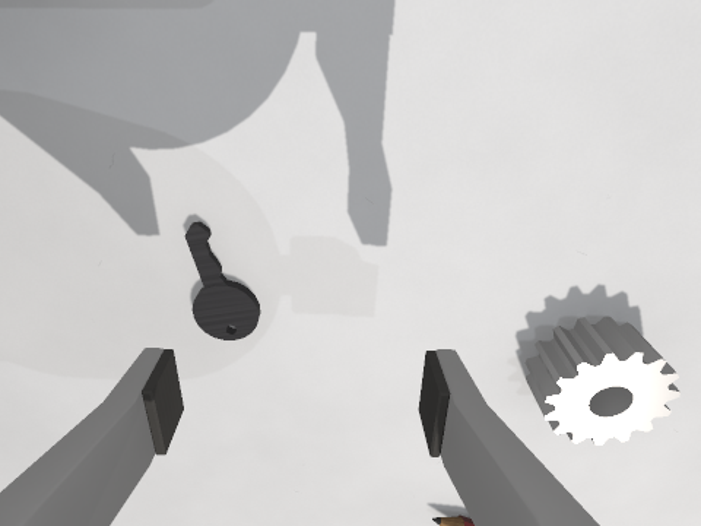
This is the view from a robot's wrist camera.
Query: How far from the camera would you say the gear at (595, 368) is? Give it in mm.
Result: Looks like 144mm.
Query: Let me know whether the spot at pixel (200, 154) is farther from the camera than 200mm.
Result: nope
Query: How far from the camera would you say the key at (219, 292) is? Give it in mm.
Result: Its depth is about 148mm.
Query: How far does the gear at (595, 368) sit from the key at (219, 292)? Give it in mm.
Result: Estimated: 123mm.
Query: what depth is the spot at pixel (76, 51) at
Give it in mm.
Result: Roughly 116mm from the viewpoint.
Query: Is the spot at pixel (402, 513) further away from the camera than the spot at pixel (105, 256)?
Result: yep
